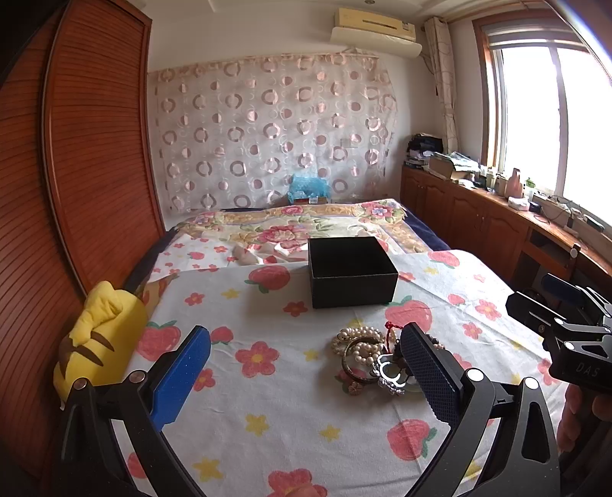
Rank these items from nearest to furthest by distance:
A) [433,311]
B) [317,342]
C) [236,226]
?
[317,342]
[433,311]
[236,226]

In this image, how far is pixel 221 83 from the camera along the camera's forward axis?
149.9 centimetres

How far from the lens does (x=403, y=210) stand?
140.1 centimetres

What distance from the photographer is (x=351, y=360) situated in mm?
257

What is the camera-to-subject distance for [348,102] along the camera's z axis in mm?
1731

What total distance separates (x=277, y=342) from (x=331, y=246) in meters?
0.203

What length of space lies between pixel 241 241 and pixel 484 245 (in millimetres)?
1497

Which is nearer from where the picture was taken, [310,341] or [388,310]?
[310,341]

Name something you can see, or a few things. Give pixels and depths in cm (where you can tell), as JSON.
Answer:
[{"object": "wooden cabinet", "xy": [497, 218], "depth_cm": 107.0}, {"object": "yellow plush toy", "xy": [101, 337]}, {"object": "flowered bed", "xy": [291, 229], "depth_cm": 126.3}, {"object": "wooden wardrobe", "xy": [77, 153]}]

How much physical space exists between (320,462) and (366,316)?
21.0 cm

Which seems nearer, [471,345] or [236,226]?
[471,345]

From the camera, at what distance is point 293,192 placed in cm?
208.1

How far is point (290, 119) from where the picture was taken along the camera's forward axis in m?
1.777

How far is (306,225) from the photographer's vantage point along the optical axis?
129.4cm

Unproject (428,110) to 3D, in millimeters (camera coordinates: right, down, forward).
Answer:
(1256, -1528, 1803)

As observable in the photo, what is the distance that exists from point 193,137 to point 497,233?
7.984ft

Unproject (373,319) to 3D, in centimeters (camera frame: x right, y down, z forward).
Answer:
(9.7, 8.5, 31.9)

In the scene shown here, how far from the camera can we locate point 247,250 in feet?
3.263
